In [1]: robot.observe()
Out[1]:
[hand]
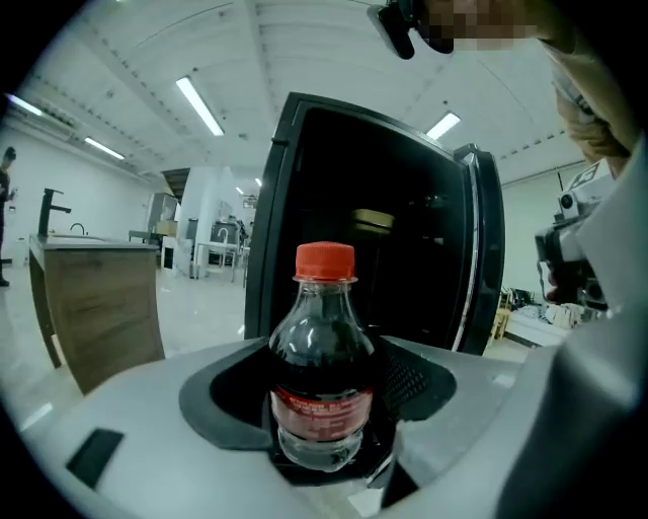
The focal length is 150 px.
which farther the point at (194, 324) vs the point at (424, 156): The point at (194, 324).
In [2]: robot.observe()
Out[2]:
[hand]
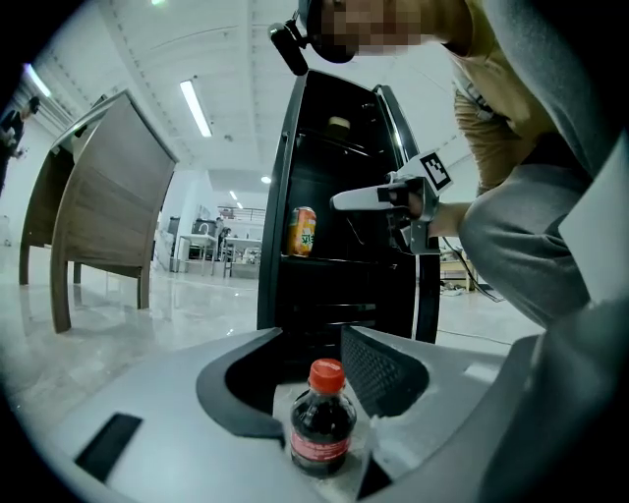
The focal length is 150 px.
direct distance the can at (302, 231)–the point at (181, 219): 12.2 ft.
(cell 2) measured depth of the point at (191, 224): 9.0 ft.
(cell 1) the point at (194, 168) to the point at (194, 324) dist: 12.8 ft.
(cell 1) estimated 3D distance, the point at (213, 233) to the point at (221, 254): 1.8 ft.
